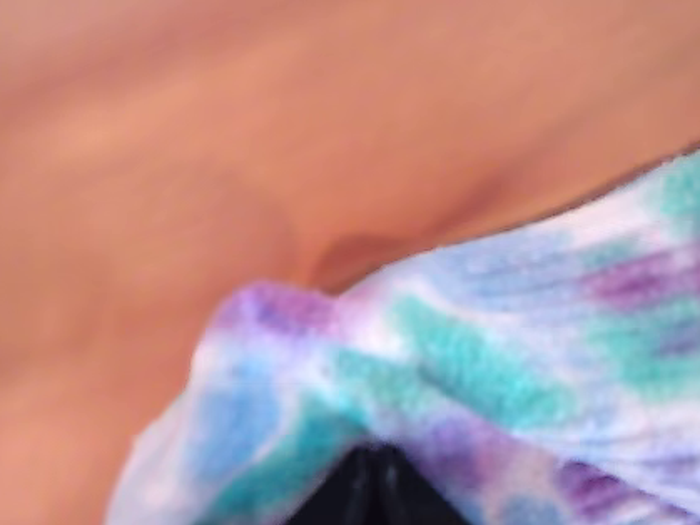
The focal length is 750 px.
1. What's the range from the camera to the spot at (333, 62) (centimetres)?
13.1 centimetres.
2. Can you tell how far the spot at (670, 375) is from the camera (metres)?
0.119 metres.
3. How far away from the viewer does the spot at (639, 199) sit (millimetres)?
122 millimetres.
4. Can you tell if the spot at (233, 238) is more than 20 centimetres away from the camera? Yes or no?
No.
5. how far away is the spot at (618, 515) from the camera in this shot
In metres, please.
0.120 metres.
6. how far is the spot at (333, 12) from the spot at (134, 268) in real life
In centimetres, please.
5.6 centimetres.
